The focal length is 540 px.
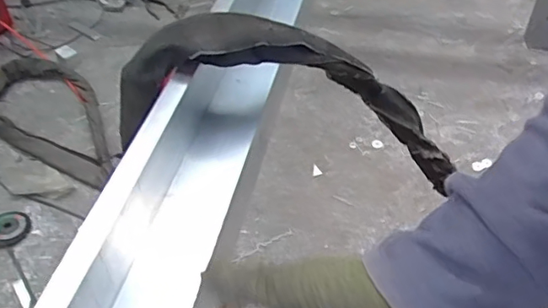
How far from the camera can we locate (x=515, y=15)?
1.660m

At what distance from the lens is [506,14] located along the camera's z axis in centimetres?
167.1

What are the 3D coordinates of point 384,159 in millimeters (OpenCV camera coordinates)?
(259, 12, 1272)

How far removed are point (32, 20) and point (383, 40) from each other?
1067 mm

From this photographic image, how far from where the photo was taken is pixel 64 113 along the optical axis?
4.513ft

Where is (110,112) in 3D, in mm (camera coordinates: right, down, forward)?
(-408, -104, 1368)

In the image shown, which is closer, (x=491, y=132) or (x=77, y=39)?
(x=491, y=132)

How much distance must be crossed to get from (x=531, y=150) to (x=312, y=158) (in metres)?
0.983

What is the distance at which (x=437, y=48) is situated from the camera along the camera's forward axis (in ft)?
5.131

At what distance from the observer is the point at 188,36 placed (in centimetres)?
49.5

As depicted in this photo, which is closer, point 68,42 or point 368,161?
point 368,161

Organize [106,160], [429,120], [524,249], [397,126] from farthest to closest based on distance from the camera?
[429,120]
[106,160]
[397,126]
[524,249]

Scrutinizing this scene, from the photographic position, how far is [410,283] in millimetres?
298

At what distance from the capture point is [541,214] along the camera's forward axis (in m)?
0.275

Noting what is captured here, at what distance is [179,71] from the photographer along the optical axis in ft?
1.692

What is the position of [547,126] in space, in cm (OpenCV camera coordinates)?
(14.9, -1.5, 29.1)

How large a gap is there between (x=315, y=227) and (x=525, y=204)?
0.864m

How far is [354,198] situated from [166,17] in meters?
0.870

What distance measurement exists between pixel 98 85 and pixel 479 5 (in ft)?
3.923

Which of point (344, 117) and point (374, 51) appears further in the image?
point (374, 51)

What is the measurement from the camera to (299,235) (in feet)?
3.659

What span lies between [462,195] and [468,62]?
1316 mm

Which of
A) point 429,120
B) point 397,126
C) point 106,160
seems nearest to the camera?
point 397,126
